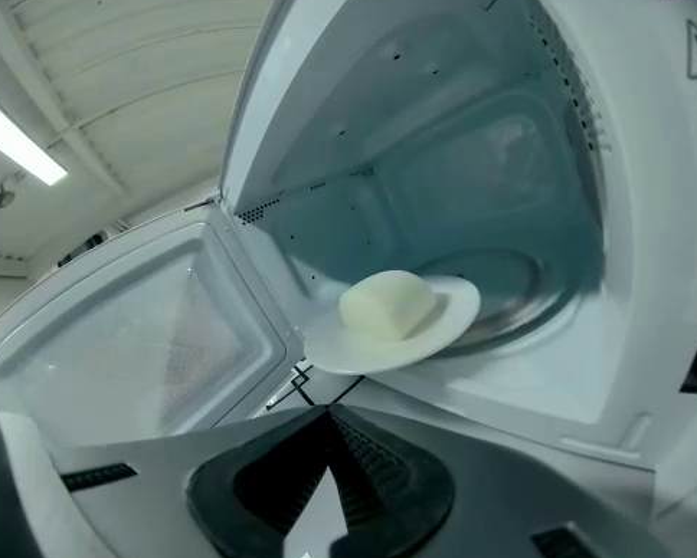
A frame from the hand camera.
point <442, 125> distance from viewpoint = 26.2 centimetres.
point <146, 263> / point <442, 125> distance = 39.4 centimetres.
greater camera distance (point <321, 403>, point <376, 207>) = Point <376, 207>.
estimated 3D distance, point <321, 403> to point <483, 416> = 16.5 centimetres.
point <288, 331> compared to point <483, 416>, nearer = Point <483, 416>.
